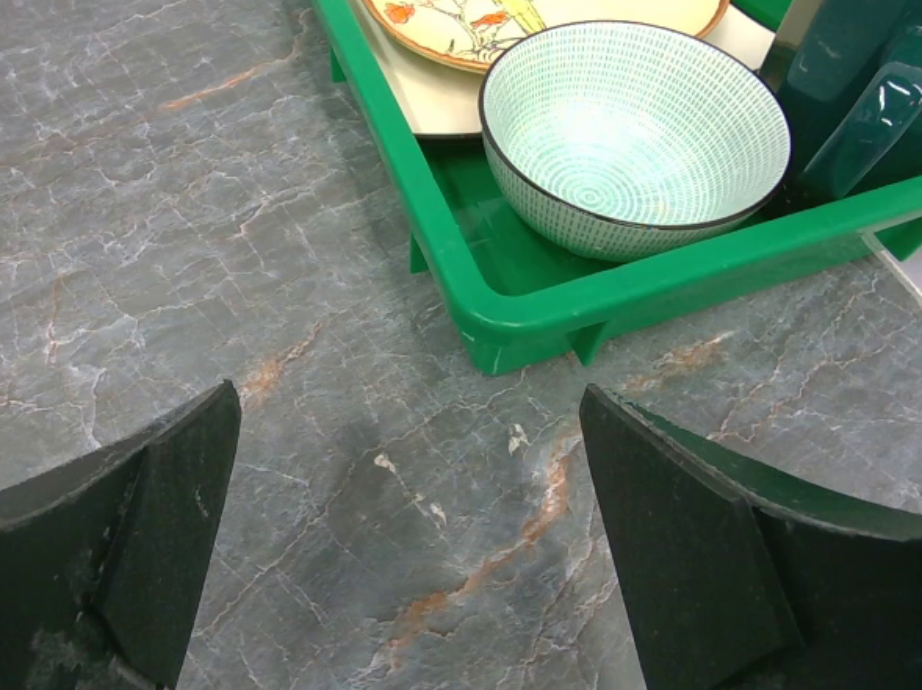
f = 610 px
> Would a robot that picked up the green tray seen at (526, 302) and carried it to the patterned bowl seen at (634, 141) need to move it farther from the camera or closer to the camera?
farther
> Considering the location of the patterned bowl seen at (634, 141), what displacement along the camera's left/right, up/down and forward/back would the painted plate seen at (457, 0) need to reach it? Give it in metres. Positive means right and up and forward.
[+0.071, -0.093, -0.064]
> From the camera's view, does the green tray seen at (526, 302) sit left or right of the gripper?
right
